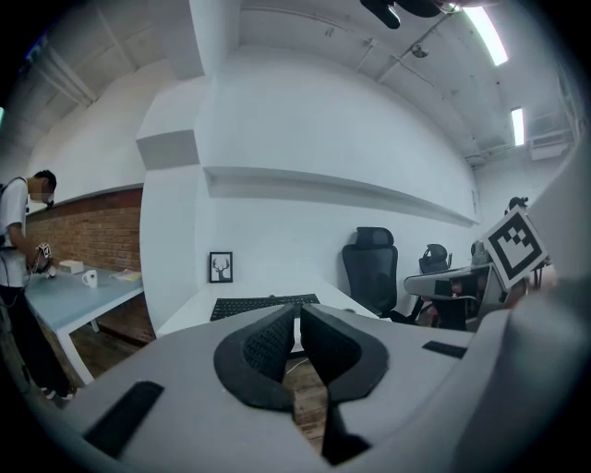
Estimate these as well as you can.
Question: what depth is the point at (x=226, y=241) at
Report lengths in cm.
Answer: 87.7cm

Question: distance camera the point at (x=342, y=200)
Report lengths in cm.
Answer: 109.5cm

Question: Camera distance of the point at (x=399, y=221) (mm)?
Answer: 1264mm

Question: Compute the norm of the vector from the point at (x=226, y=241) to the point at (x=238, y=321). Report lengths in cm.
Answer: 91.1cm

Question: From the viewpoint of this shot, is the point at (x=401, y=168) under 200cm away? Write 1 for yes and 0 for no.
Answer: 1

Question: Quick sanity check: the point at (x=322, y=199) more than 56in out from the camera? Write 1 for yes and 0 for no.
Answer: 0

